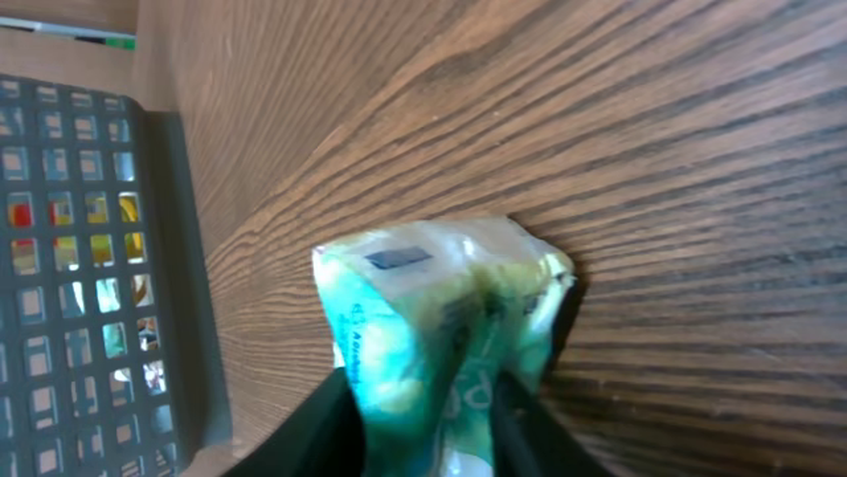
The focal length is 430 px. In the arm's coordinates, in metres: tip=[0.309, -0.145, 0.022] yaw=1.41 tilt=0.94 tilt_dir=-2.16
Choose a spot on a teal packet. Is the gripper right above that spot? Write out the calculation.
Teal packet: pixel (442, 292)
Going straight down, the gripper lands at: (506, 360)
Error right in the picture ≈ 0.013 m (as if seen from straight overhead; perspective puts the point's pixel left of the landing spot)
Error up in the picture ≈ 0.026 m
Picture right, in the arm's axes = (cos(yaw), sin(yaw)) = (cos(1.41), sin(1.41)) = (0.160, 0.987)
Picture up, in the arm's axes = (-sin(yaw), cos(yaw)) = (-0.987, 0.160)
Move = error right × picture right + error up × picture up = 0.013 × (0.160, 0.987) + 0.026 × (-0.987, 0.160) = (-0.024, 0.017) m
Goal = tip + move = (0.309, -0.145) + (-0.024, 0.017) = (0.285, -0.128) m
Length of the move = √((-0.024)² + 0.017²) = 0.029 m
Lined up (within 0.02 m)? 0.029 ≥ 0.02, so no
